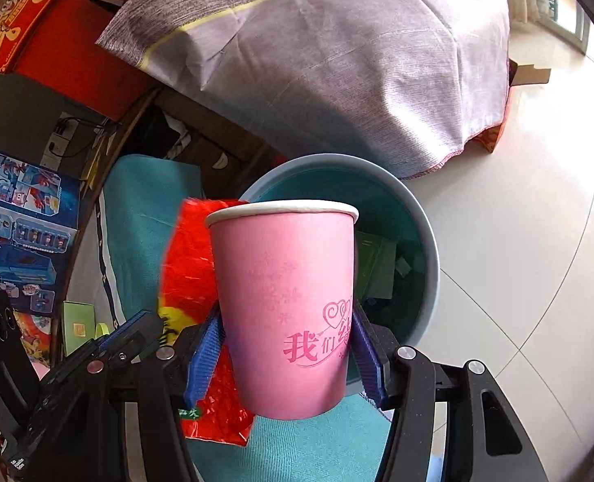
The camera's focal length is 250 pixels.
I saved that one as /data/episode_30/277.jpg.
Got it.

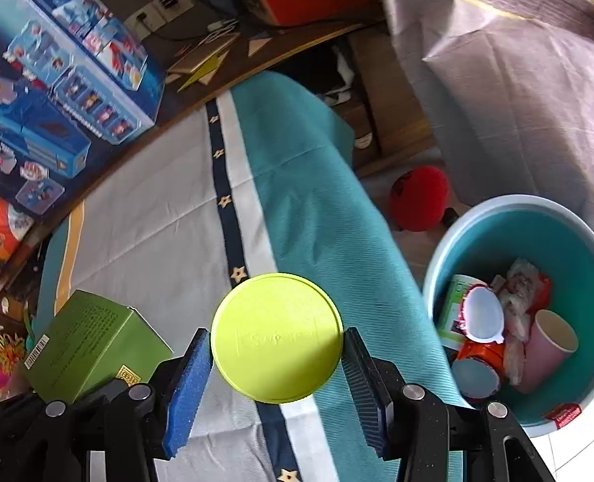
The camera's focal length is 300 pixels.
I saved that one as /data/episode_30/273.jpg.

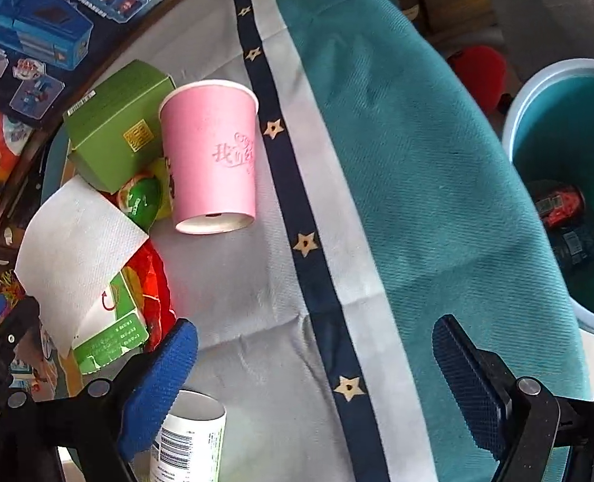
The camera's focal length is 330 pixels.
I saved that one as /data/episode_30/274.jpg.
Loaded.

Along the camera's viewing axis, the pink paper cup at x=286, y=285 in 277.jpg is 8 cm out.
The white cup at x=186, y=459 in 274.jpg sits 16 cm from the camera.
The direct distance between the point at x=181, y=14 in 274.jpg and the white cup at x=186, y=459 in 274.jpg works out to 49 cm.
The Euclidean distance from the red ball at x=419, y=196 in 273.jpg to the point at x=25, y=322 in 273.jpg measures 111 cm.
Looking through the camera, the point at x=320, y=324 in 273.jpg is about 12 cm away.
